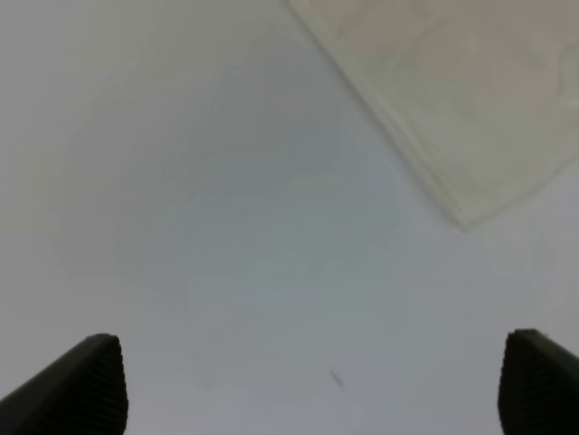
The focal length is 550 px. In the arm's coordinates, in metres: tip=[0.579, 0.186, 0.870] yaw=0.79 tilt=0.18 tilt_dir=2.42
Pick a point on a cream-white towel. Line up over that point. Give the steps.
Cream-white towel: at (469, 82)
Going straight down, the gripper lands at: (303, 220)
Gap right in the image ≈ 0.072 m
Gap up in the image ≈ 0.061 m
Image right, in the arm's axes = (cos(yaw), sin(yaw)) = (cos(0.79), sin(0.79)) = (0.704, 0.710)
Image up, in the arm's axes = (-sin(yaw), cos(yaw)) = (-0.710, 0.704)
Move = gap right × image right + gap up × image up = 0.072 × (0.704, 0.710) + 0.061 × (-0.710, 0.704) = (0.007, 0.094) m
New position = tip + move = (0.579, 0.186) + (0.007, 0.094) = (0.586, 0.280) m
Distance to move = √(0.007² + 0.094²) = 0.094 m
Lined up before the move (within 0.02 m)? 0.094 ≥ 0.02, so no
